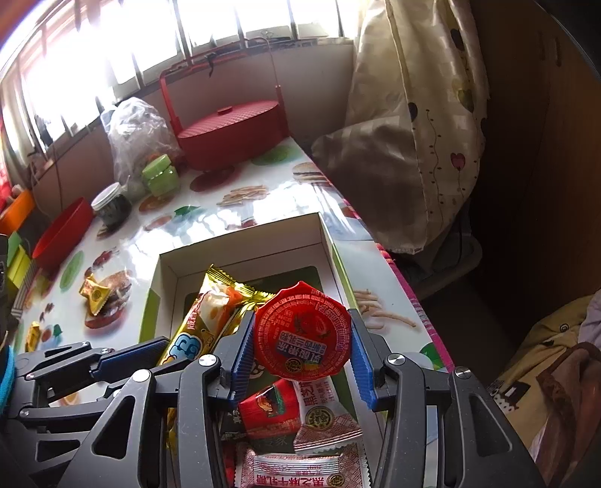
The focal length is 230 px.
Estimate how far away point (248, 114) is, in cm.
34.0
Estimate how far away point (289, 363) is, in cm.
9.8
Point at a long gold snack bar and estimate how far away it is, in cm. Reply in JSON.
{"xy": [203, 319], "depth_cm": 12.3}
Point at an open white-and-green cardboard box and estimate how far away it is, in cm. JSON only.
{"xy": [240, 248], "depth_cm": 19.1}
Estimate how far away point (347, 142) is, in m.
0.506
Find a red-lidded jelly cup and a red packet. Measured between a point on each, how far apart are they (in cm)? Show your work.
Red-lidded jelly cup: pixel (302, 330), depth ≈ 10.0 cm
Red packet: pixel (271, 409), depth ≈ 10.8 cm
Difference across the image ≈ 5.6 cm
Depth difference = 10.8 − 10.0 = 0.8 cm
Distance = √(difference across the image² + depth difference²) = √(5.6² + 0.8²) = 5.7 cm
